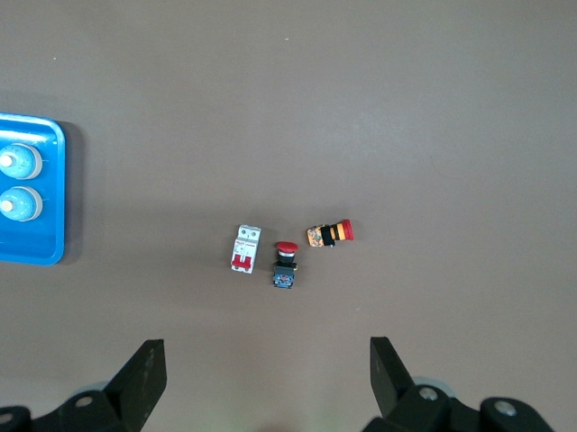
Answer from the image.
In the actual world, point (18, 15) is how far from the bells seen at (16, 163)? Answer: About 253 mm.
Need the farther of point (515, 409) and the bells seen at (16, 163) from the camera. Answer: The bells seen at (16, 163).
From the camera, how far is point (18, 15)? Answer: About 594 mm.
What depth would a depth sensor at the camera report for point (312, 393)? Answer: About 681 mm.
